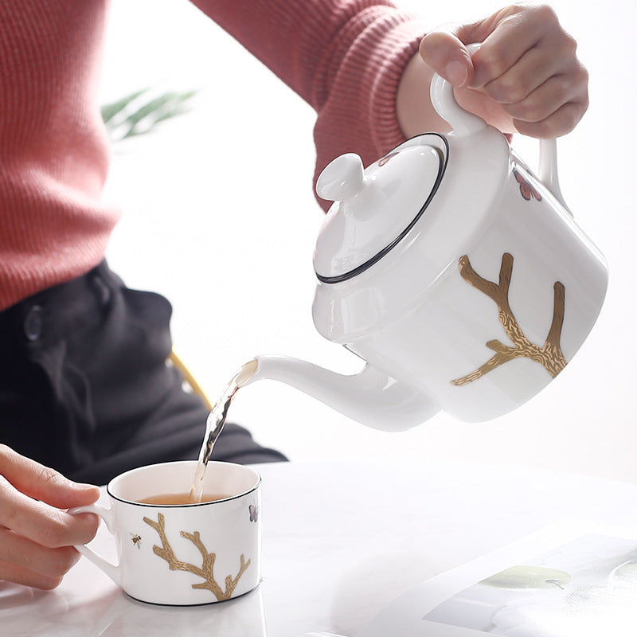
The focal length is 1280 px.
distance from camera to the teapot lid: 63.4cm
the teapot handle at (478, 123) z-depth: 65.8cm
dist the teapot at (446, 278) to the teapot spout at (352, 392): 8.7cm
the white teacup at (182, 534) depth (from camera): 62.8cm
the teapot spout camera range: 66.0cm
